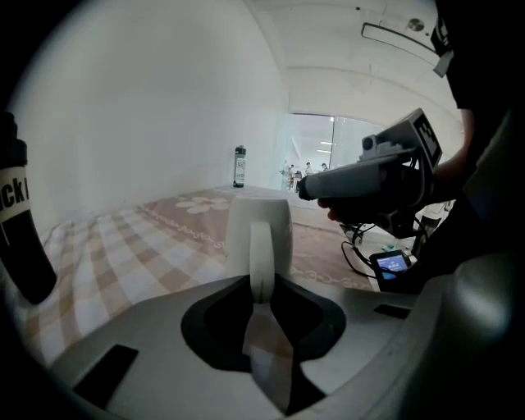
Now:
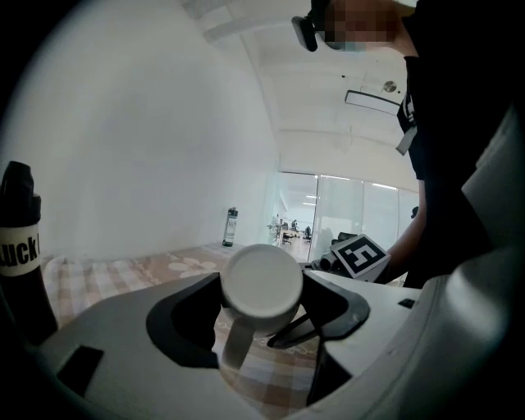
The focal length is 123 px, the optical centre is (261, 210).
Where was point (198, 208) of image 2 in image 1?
[202, 148]
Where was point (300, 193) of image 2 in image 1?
[314, 139]
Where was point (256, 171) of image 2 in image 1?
[263, 110]
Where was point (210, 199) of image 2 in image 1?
[214, 139]
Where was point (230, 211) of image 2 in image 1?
[237, 149]
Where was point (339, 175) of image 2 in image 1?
[357, 117]
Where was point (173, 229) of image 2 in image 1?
[178, 171]
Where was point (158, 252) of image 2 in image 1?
[166, 196]
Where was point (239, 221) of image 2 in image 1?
[249, 163]
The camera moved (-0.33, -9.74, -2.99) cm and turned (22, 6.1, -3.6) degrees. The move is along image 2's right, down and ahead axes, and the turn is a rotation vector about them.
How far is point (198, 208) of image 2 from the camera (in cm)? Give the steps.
In image 1: (202, 148)
Lens distortion: too large to triangulate
Depth by eye ≈ 61.8 cm
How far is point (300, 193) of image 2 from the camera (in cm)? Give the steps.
In image 1: (314, 139)
Lens distortion: too large to triangulate
Depth by eye ≈ 286.2 cm
